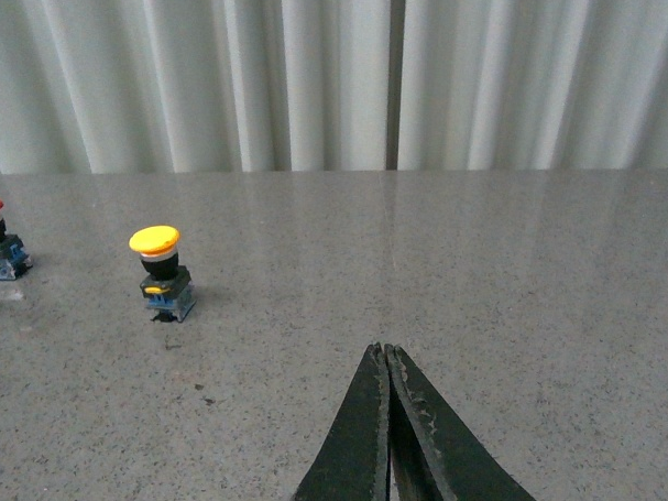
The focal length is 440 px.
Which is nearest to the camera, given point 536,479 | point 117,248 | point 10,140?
point 536,479

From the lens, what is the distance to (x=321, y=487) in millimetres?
60

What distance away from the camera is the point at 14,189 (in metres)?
0.66

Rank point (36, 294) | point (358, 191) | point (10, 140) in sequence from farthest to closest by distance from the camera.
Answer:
point (10, 140) > point (358, 191) > point (36, 294)

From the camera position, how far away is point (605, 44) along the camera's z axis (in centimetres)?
66.1

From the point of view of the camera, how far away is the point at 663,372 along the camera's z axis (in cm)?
31.7

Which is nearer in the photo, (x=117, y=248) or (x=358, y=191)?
(x=117, y=248)

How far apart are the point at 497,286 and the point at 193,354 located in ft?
0.92

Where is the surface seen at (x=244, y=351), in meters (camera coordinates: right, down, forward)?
(-0.070, 0.079, 0.340)

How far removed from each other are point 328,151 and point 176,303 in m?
0.46

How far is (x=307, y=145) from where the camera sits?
720 millimetres

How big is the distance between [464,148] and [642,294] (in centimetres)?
39.4

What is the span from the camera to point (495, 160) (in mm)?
738

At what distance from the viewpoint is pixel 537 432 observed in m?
0.27

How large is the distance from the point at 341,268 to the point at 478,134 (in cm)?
39.9

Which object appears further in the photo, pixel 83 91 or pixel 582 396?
pixel 83 91

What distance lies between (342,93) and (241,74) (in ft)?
0.52

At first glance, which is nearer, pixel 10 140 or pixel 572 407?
pixel 572 407

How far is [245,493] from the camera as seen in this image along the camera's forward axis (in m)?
0.24

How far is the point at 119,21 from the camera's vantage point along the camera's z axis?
661mm

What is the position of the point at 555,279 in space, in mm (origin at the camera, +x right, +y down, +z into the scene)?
(217, 28, 428)

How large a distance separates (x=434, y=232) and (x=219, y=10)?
0.46m

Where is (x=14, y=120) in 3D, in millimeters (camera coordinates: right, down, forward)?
(-515, -210, 703)
